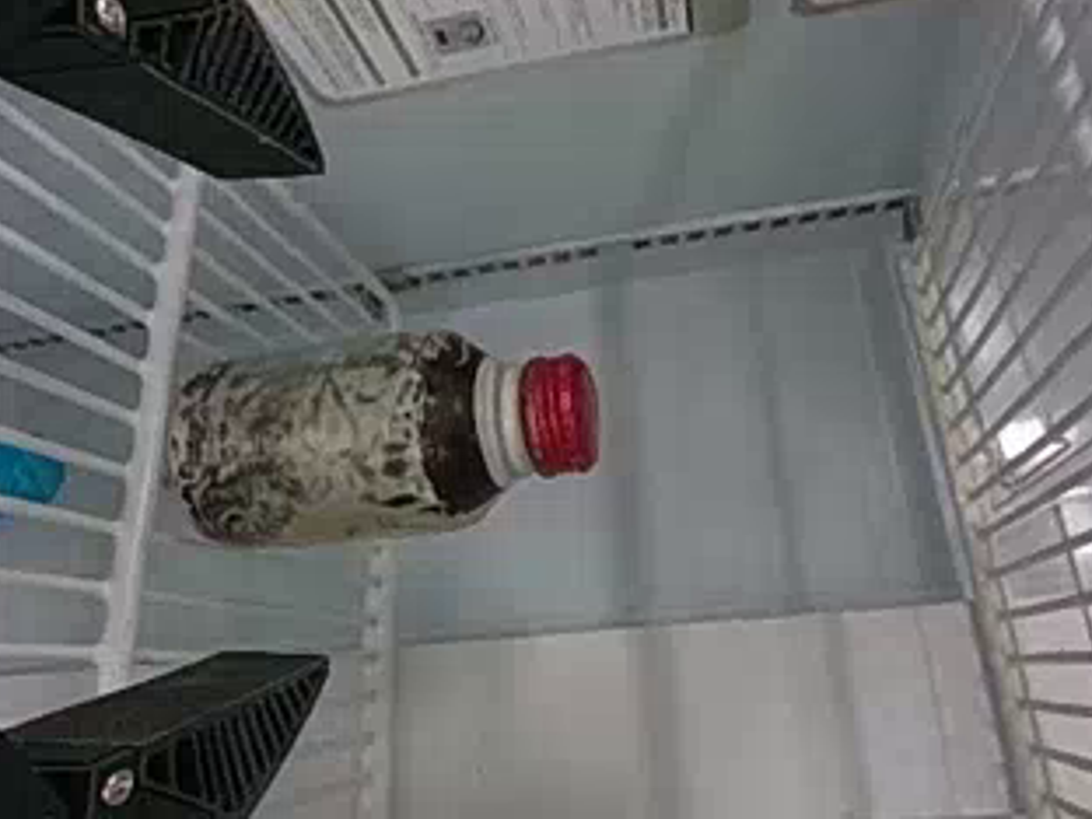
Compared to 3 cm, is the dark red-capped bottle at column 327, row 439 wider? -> Yes.
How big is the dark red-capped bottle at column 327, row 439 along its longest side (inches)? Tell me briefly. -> In real life, the dark red-capped bottle at column 327, row 439 is about 5.1 in long.
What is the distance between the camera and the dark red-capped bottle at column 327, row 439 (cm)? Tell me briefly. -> The dark red-capped bottle at column 327, row 439 lies at roughly 22.1 cm from the camera.
